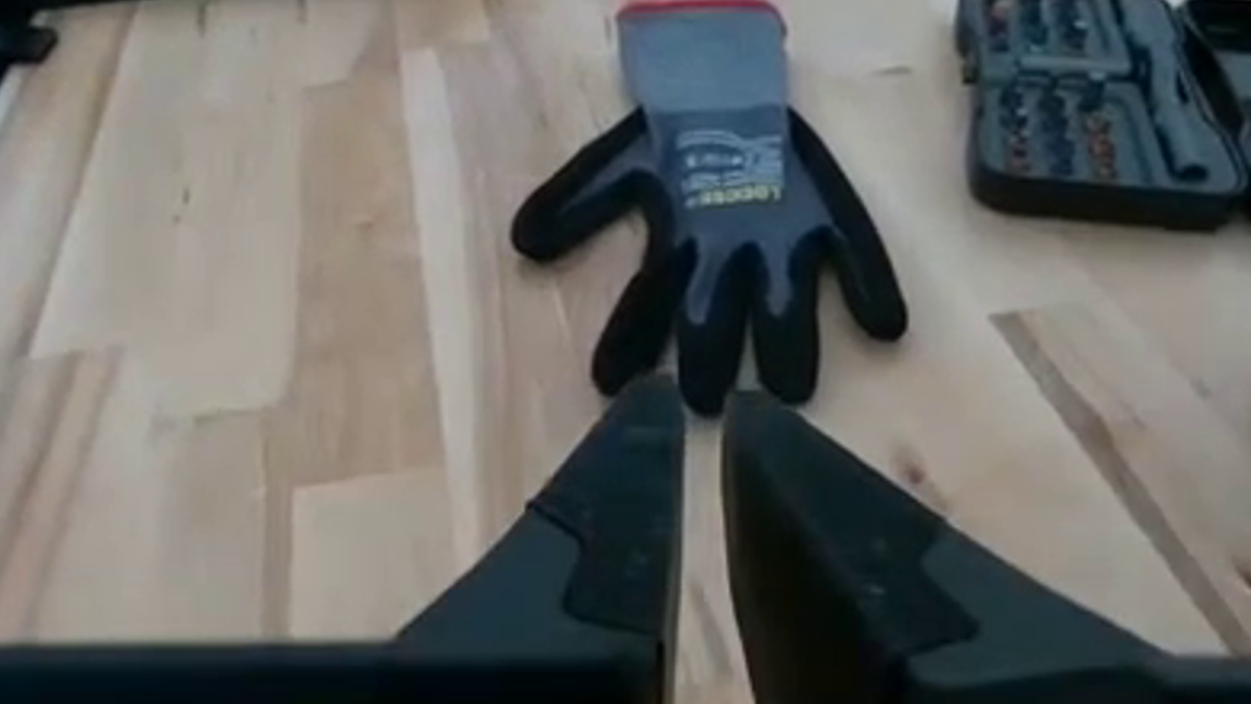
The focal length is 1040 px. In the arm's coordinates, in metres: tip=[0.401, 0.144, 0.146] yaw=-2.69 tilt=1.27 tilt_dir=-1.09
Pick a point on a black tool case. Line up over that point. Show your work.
Black tool case: at (1166, 116)
Going straight down, the gripper lands: below the image
Error right in the image ≈ 0.187 m
Error up in the image ≈ 0.259 m
Image right, in the arm's axes = (cos(yaw), sin(yaw)) = (cos(-2.69), sin(-2.69)) = (-0.900, -0.436)
Image up, in the arm's axes = (-sin(yaw), cos(yaw)) = (0.436, -0.900)
Move = error right × image right + error up × image up = 0.187 × (-0.900, -0.436) + 0.259 × (0.436, -0.900) = (-0.055, -0.315) m
Goal = tip + move = (0.401, 0.144) + (-0.055, -0.315) = (0.346, -0.171) m
Length of the move = √((-0.055)² + (-0.315)²) = 0.320 m
Already lined up (within 0.02 m)? 0.320 ≥ 0.02, so no
